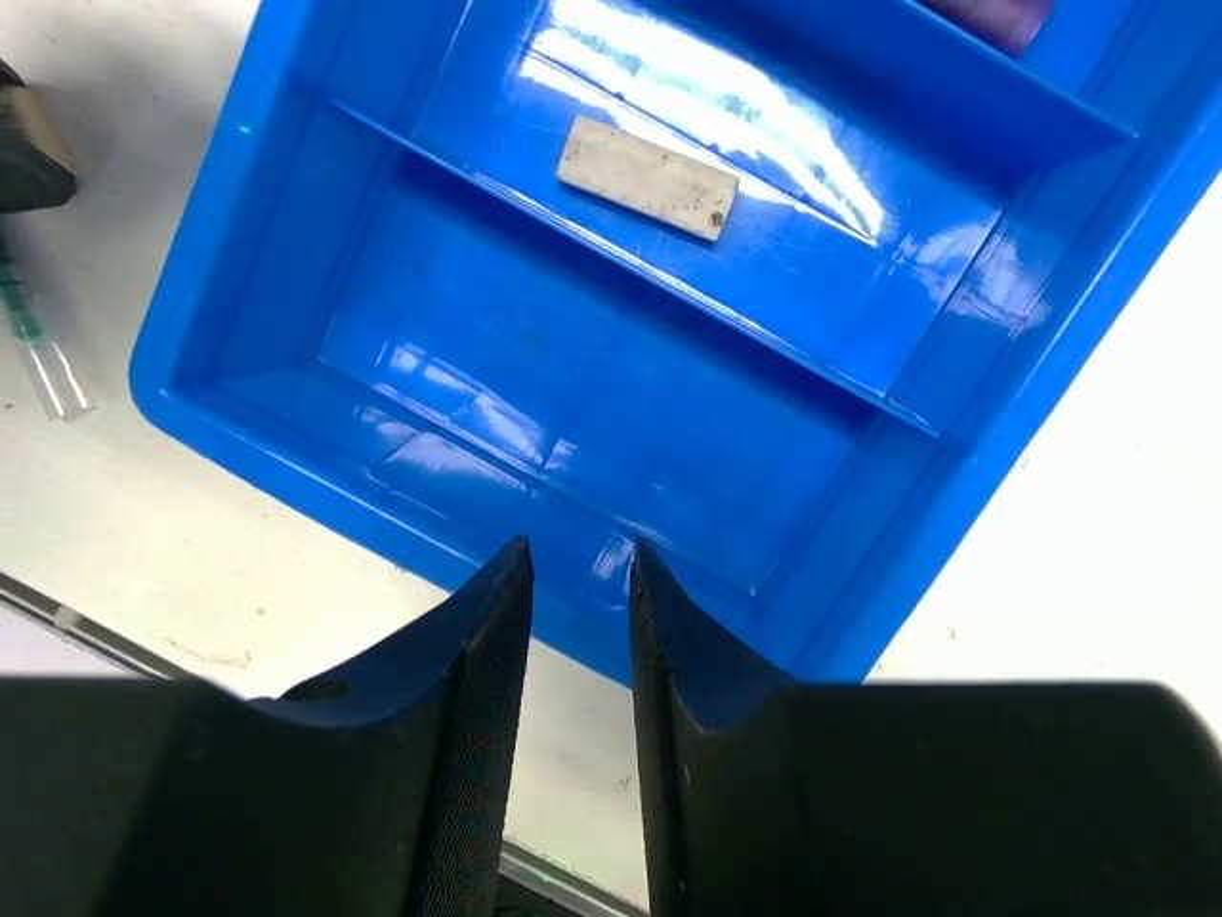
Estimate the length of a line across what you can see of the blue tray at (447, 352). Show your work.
Actual size ≈ 22.3 cm
Edges: (140, 340), (1096, 340)
Size in pixels = 1096 − 140 = 956 px
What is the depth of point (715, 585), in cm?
25.9
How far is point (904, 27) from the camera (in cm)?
18.1
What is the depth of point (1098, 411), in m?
0.247
